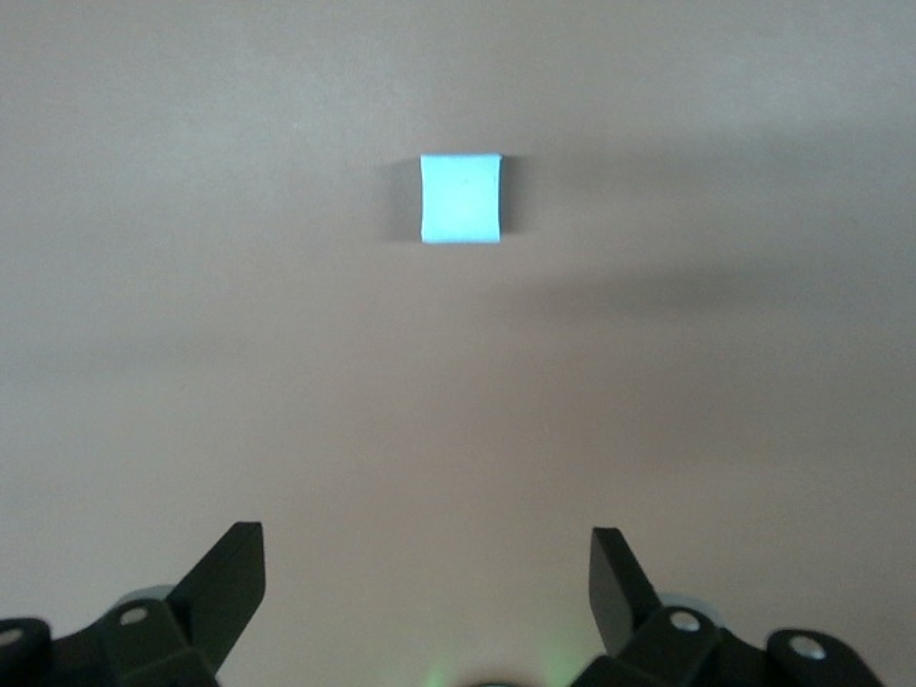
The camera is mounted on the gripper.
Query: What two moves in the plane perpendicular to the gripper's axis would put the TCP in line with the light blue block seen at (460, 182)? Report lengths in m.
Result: The gripper should go 0.008m right and 0.163m up.
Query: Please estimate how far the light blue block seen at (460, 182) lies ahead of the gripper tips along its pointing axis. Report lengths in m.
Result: Still 0.256m.
